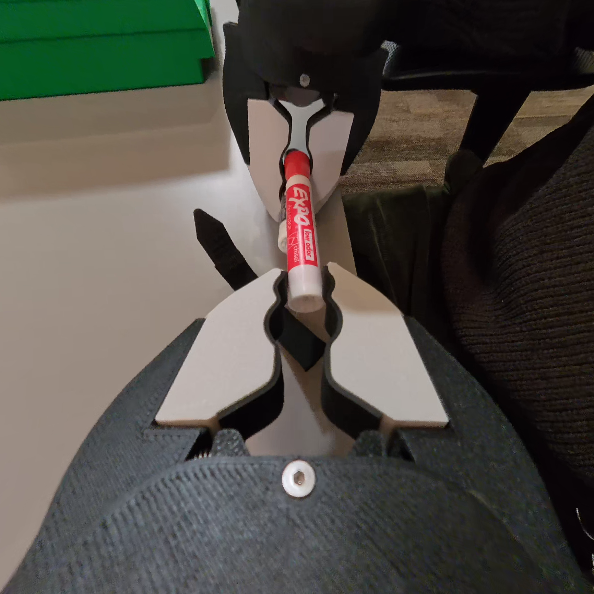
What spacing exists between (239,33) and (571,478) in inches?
13.72

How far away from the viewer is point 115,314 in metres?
0.211

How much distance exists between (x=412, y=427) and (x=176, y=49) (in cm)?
37.6

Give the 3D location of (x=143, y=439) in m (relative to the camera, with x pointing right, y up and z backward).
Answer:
(-0.033, -0.031, -0.062)

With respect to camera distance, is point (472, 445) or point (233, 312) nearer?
point (472, 445)

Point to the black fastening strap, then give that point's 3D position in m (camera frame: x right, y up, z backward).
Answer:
(220,246), at (-0.054, 0.036, -0.196)

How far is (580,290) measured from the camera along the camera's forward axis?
0.162 m

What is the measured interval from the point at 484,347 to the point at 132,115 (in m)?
0.393

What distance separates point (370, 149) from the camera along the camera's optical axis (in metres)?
1.248

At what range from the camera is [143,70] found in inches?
11.21

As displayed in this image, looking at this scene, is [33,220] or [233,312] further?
[33,220]

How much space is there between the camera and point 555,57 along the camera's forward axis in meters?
0.253

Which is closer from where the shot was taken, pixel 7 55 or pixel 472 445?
pixel 472 445

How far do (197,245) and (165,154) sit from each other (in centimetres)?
11.3

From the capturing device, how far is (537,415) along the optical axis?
0.173 meters

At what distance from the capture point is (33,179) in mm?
256

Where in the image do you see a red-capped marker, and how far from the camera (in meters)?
(300,232), 0.150 meters

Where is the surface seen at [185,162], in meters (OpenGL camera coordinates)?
(-0.108, 0.131, -0.267)

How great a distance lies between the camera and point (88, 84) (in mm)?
290
